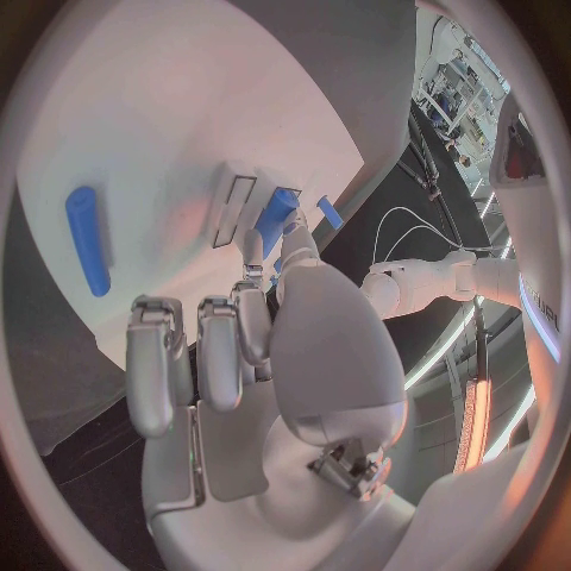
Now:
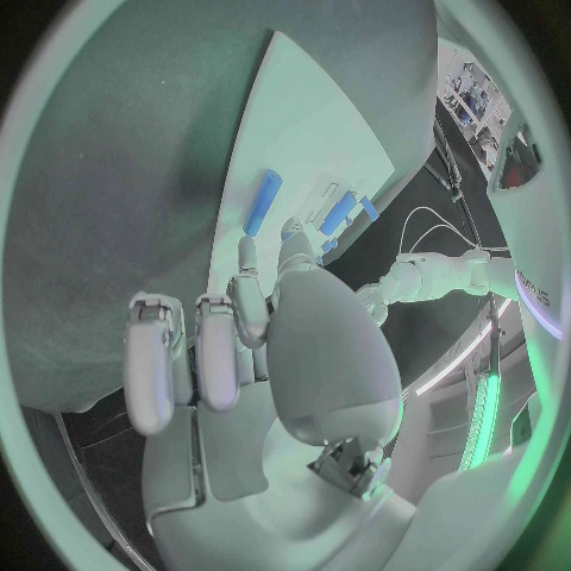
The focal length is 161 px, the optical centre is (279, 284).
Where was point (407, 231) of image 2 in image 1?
[381, 235]
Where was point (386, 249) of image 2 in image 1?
[358, 256]
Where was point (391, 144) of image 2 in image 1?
[356, 121]
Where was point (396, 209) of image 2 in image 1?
[368, 213]
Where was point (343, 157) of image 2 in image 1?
[259, 131]
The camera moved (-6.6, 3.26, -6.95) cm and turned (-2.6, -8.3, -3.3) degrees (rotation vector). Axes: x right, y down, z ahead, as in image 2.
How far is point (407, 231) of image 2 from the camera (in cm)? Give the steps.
Same point in image 1: (381, 235)
Lens distortion: too large to triangulate
Depth ≈ 59.3 cm
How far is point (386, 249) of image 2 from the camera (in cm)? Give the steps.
Same point in image 1: (358, 256)
Lens distortion: too large to triangulate
Depth ≈ 68.2 cm
